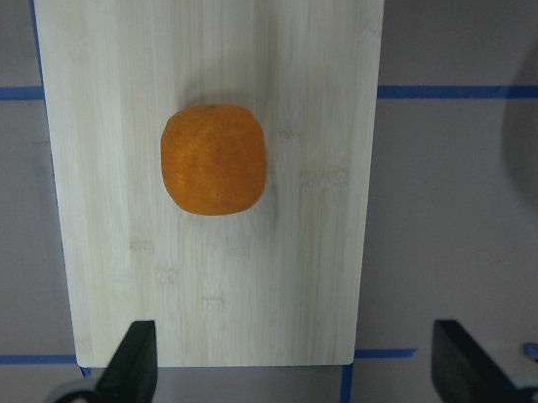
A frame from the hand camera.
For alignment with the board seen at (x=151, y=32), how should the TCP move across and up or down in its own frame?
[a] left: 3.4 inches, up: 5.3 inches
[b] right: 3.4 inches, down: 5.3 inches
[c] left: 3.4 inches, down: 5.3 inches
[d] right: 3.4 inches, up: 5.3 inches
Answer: a
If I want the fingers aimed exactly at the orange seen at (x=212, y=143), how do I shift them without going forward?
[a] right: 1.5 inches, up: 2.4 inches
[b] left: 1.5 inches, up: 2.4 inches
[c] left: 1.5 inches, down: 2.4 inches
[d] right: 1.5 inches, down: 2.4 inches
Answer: b
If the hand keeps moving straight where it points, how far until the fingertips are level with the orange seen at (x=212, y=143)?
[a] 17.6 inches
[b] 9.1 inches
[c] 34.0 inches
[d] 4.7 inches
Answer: d
